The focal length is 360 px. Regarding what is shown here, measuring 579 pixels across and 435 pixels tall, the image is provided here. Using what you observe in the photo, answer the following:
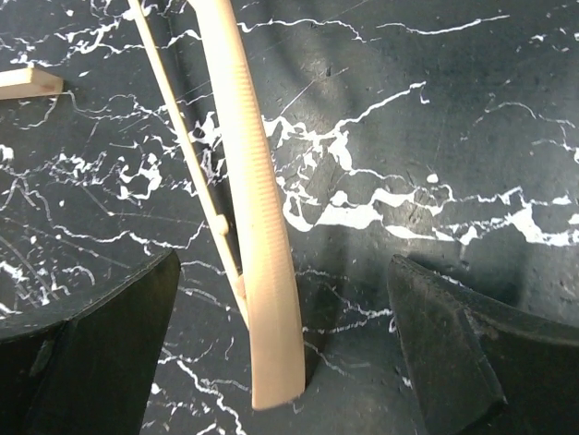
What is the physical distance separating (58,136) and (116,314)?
25.2 centimetres

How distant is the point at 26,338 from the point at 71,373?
19 millimetres

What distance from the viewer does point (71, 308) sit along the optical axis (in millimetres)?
88

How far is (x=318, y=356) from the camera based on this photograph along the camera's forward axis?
178mm

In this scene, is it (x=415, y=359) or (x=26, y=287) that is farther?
(x=26, y=287)

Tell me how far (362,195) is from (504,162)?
60mm

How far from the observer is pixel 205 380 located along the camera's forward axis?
20.9 cm

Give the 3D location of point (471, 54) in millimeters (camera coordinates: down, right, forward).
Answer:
(-69, 77, 153)

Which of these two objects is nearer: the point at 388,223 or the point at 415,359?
the point at 415,359

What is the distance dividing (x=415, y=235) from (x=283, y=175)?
73 millimetres

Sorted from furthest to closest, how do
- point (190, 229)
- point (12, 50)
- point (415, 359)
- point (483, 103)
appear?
point (12, 50) → point (190, 229) → point (483, 103) → point (415, 359)

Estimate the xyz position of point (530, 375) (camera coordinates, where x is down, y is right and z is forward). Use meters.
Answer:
(0.028, 0.043, 0.065)

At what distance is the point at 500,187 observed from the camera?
146mm

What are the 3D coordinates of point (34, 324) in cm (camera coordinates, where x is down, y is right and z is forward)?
(2.3, -5.5, 7.7)

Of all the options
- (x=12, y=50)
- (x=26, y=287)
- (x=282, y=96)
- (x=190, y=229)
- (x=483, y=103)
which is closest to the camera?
(x=483, y=103)

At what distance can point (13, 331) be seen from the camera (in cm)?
7.1

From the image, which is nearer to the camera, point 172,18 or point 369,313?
point 369,313

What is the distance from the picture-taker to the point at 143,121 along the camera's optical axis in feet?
0.800

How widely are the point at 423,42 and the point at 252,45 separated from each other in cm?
9.4

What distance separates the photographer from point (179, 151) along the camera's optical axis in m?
0.227

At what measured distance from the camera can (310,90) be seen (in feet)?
0.614

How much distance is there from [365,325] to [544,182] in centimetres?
9.4

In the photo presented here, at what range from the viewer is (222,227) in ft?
0.650
